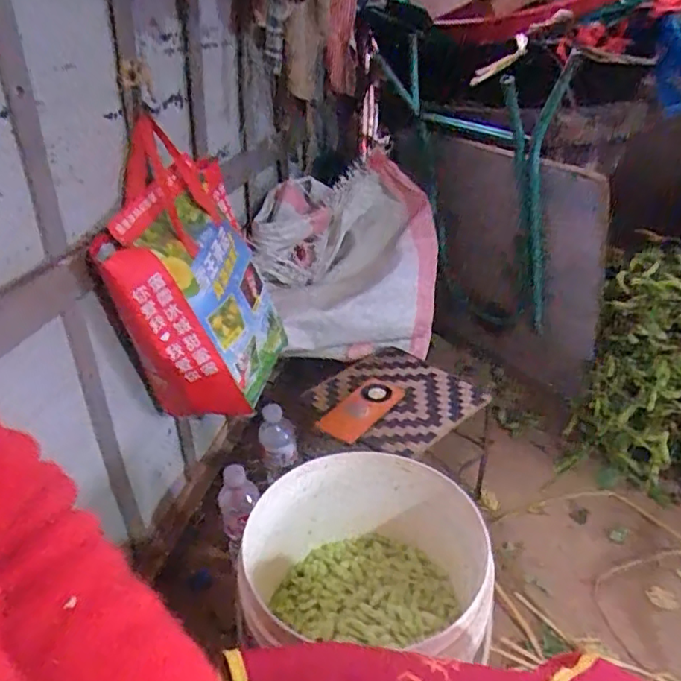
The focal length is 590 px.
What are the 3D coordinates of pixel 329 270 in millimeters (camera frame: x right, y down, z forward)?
(-20, -132, 1106)

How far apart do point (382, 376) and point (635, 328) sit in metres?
0.499

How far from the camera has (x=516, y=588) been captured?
91.8 cm

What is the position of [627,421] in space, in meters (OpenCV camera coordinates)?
(0.526, 0.148, 1.078)

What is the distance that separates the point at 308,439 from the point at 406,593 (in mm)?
328

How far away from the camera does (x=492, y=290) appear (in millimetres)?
1417

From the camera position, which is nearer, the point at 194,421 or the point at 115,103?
the point at 115,103

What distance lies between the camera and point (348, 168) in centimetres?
117.7

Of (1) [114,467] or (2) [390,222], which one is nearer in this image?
(1) [114,467]

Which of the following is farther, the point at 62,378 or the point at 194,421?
the point at 194,421

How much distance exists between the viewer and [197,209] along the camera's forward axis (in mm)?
779

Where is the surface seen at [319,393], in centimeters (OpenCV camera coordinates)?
(-3.5, 8.7, 97.2)

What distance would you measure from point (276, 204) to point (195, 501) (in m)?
0.555

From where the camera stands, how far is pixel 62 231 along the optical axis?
0.637 metres

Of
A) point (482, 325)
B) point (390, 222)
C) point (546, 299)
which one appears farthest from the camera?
point (482, 325)

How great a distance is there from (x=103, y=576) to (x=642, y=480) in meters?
1.017

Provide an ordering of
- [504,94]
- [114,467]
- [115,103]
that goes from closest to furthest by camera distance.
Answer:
1. [115,103]
2. [114,467]
3. [504,94]

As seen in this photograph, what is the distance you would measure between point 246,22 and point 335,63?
0.298 meters

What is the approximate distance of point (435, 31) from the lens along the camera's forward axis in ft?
3.907

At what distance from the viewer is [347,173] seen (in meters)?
1.181

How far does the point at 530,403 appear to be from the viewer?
1.225 m

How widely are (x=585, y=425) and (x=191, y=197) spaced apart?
2.770 ft

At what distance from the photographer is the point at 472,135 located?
44.71 inches
